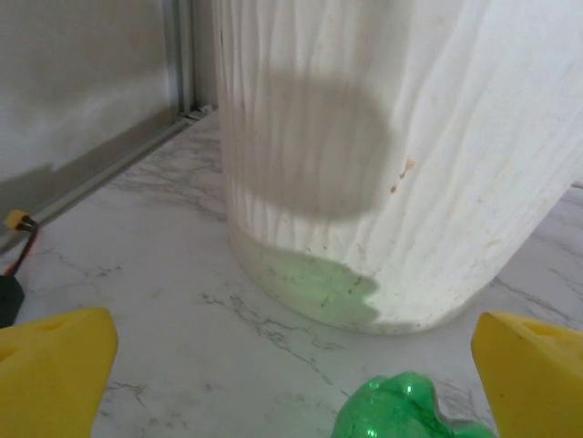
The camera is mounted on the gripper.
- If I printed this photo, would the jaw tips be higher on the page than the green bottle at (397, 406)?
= yes
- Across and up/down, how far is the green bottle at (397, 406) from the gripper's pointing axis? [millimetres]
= 39 right, then 53 down
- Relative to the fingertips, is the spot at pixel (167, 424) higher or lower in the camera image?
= lower
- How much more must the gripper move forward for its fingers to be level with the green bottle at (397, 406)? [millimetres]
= 13
